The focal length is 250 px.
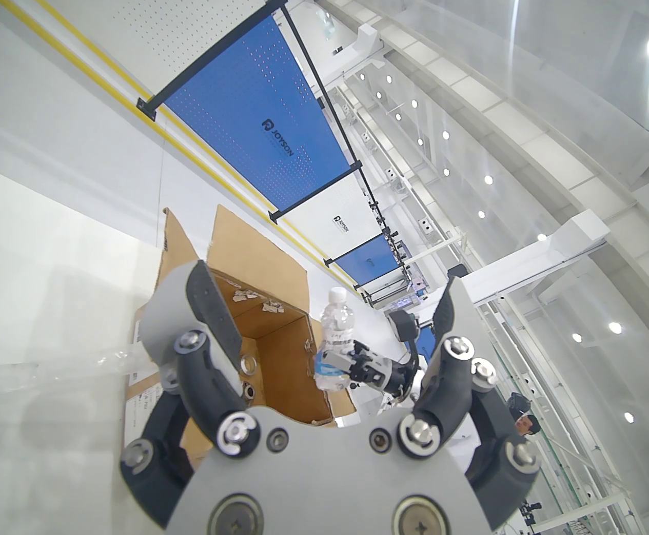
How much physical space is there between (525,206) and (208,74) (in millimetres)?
8686

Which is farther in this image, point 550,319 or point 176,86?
point 550,319

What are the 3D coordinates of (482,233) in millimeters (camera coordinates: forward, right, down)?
(8080, 5334, -1142)

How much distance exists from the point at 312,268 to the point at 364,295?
2522mm

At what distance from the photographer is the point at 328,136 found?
2211mm

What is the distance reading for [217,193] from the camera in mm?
2029

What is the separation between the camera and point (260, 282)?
1.540 ft

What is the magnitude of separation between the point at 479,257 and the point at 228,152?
324.01 inches

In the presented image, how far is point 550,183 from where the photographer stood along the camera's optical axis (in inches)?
240.15

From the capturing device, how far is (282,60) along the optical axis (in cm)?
164.6

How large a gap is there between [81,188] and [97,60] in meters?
1.077

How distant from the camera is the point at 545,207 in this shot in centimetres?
658.2

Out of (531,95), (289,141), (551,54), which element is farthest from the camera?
(531,95)

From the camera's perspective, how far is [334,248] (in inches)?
147.87

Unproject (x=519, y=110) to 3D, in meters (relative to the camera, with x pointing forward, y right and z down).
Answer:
(6.653, 5.740, -4.647)

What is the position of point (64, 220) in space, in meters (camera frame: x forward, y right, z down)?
(0.362, -0.403, -0.073)

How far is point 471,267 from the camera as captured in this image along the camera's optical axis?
7.819m

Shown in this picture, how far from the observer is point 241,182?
97.86 inches

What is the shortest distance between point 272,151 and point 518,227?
26.343 feet

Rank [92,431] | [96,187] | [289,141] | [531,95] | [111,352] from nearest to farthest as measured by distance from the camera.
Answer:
[92,431]
[111,352]
[96,187]
[289,141]
[531,95]

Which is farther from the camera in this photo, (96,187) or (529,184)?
(529,184)

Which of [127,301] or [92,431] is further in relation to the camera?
[127,301]

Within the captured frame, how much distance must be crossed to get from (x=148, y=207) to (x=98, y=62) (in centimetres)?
104.4
